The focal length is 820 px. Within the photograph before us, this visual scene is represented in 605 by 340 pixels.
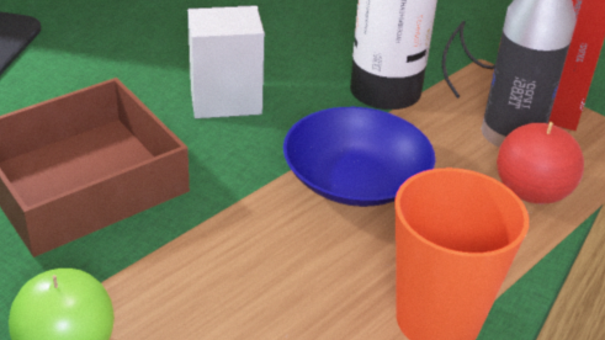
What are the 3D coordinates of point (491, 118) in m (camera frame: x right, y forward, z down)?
(0.182, 0.804, -0.050)

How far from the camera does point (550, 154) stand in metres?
0.704

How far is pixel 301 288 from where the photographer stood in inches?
25.72

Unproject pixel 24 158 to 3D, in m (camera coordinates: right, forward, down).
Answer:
(-0.260, 0.755, -0.011)

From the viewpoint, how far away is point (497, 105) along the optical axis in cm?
79.0

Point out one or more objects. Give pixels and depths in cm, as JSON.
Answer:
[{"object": "bowl", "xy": [356, 154], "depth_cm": 78.3}, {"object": "cup", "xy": [442, 277], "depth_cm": 55.3}]

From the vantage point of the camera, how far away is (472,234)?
24.43 inches

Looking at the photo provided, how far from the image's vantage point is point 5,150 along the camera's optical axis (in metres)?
0.745

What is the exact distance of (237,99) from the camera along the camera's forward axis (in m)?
0.816

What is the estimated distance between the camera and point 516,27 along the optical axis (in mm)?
735

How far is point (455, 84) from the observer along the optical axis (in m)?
0.895
